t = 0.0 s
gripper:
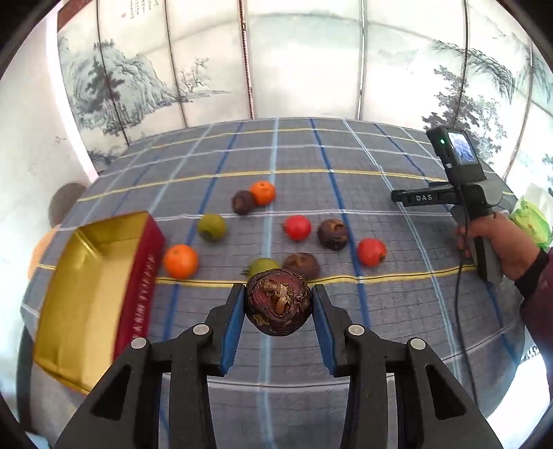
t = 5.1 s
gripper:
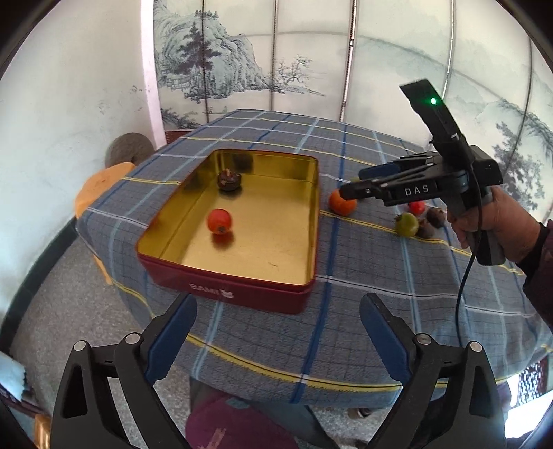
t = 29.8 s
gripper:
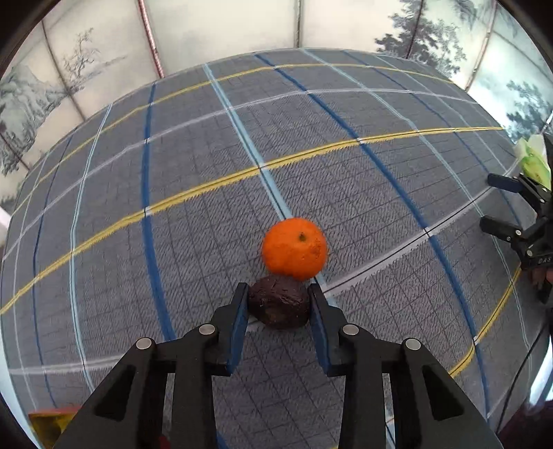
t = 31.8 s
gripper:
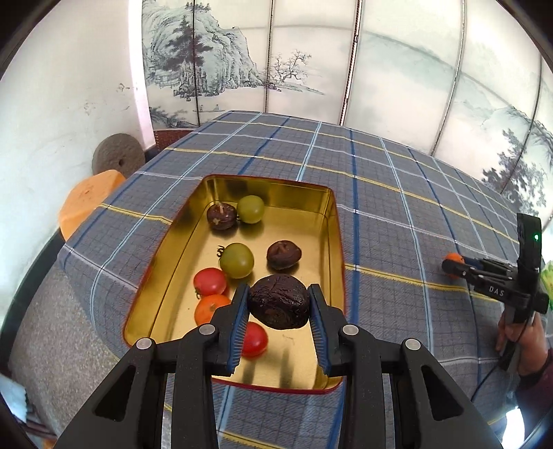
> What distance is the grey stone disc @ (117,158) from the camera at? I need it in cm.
112.2 centimetres
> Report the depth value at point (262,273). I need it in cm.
23.0 centimetres
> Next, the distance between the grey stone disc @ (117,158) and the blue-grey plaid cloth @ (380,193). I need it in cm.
159.9 centimetres
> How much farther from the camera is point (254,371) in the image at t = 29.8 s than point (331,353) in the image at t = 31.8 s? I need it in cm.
4.0 centimetres
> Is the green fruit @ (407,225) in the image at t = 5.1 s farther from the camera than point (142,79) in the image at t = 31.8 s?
no
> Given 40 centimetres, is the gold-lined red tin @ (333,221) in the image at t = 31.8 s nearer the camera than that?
yes
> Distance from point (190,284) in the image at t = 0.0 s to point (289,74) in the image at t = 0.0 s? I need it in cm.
89.1 centimetres
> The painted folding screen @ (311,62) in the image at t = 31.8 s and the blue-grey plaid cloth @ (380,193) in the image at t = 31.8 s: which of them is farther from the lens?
the painted folding screen
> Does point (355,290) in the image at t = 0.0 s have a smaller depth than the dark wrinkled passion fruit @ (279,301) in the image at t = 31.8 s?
no
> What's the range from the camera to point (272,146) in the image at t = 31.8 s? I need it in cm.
45.1 centimetres
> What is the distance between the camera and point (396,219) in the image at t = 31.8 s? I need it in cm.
30.9 centimetres
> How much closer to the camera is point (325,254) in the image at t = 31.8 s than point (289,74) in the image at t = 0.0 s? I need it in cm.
46.2 centimetres
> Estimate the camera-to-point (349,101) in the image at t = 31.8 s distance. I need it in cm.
78.6 centimetres
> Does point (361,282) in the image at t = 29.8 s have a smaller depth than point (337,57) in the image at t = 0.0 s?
yes
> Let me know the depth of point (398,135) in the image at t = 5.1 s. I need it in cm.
86.7 centimetres
